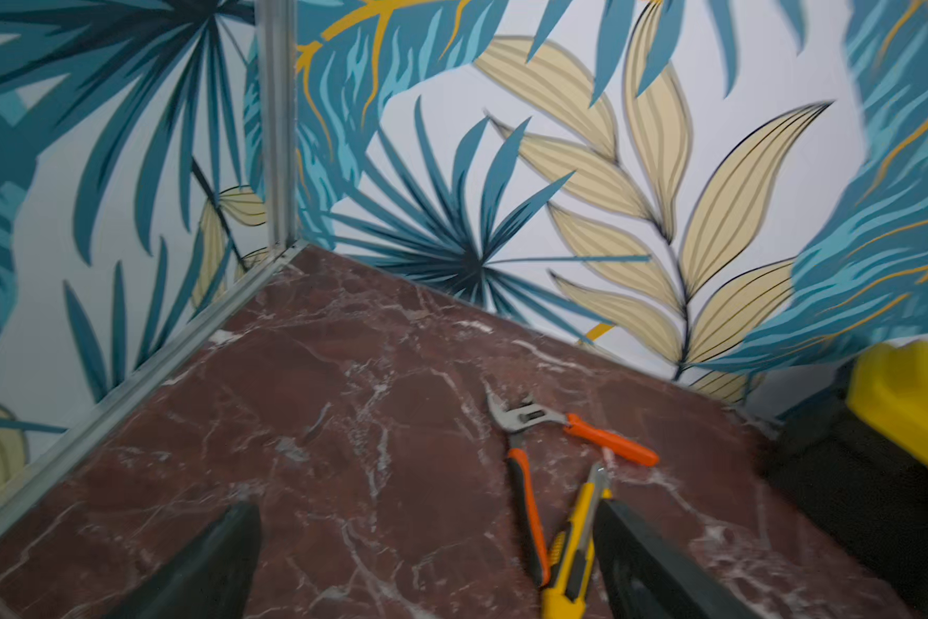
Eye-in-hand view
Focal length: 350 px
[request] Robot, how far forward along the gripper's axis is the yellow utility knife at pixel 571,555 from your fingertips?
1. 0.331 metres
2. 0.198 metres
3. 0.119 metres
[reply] 3
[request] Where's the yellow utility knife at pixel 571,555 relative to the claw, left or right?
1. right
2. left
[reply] 1
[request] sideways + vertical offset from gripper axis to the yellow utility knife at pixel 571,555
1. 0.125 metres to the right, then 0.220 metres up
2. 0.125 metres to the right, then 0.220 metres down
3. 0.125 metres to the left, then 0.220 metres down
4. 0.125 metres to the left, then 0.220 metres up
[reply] 2
